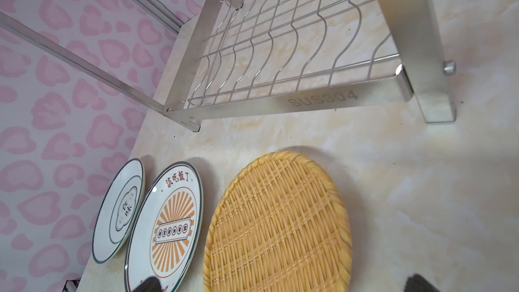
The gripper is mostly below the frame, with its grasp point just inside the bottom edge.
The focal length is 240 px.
Input: Measure the gap from the fingertips to the sunburst plate near (170, 229).
Output: 344 millimetres from the fingertips.
Input: Measure the gap from the fingertips to the dish rack near (322, 98).
Output: 147 millimetres from the fingertips.
